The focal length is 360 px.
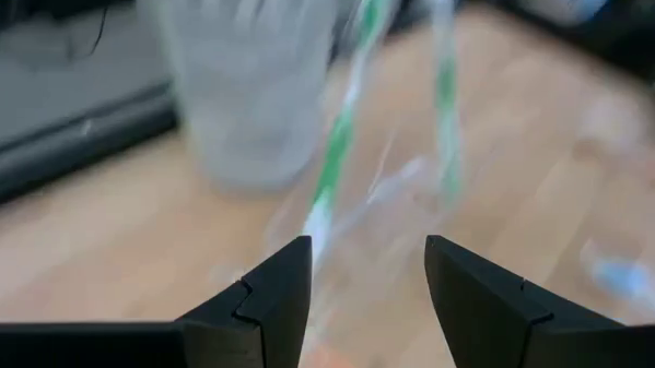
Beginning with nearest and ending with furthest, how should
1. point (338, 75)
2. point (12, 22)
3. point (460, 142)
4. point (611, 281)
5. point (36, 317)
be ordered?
point (36, 317) < point (611, 281) < point (460, 142) < point (338, 75) < point (12, 22)

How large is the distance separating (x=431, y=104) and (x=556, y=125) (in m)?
0.14

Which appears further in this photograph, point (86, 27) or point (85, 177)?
point (86, 27)

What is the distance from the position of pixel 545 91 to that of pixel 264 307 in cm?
46.6

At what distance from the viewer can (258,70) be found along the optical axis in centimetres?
19.3

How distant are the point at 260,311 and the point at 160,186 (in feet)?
0.79

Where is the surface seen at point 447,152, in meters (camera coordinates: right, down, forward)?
(0.114, -0.030, 0.332)

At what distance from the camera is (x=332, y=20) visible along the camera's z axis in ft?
0.69

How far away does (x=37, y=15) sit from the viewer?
179.8cm

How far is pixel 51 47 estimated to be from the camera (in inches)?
65.24

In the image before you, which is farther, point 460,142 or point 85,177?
point 460,142

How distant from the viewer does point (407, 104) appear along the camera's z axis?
1.212 ft

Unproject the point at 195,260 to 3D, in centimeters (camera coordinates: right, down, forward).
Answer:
(-8.8, 5.1, 23.8)

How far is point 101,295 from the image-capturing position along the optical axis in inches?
8.52

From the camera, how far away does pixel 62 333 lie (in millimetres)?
36

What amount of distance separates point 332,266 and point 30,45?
6.854 ft

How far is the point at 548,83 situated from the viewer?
0.43 m

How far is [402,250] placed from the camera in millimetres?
261

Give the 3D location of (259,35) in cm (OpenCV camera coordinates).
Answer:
(-3.4, -7.4, 17.8)

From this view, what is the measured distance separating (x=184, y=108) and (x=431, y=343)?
22.3cm

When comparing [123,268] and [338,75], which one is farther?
[338,75]

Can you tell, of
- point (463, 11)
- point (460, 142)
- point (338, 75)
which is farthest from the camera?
point (463, 11)

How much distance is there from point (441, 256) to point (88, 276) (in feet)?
0.74
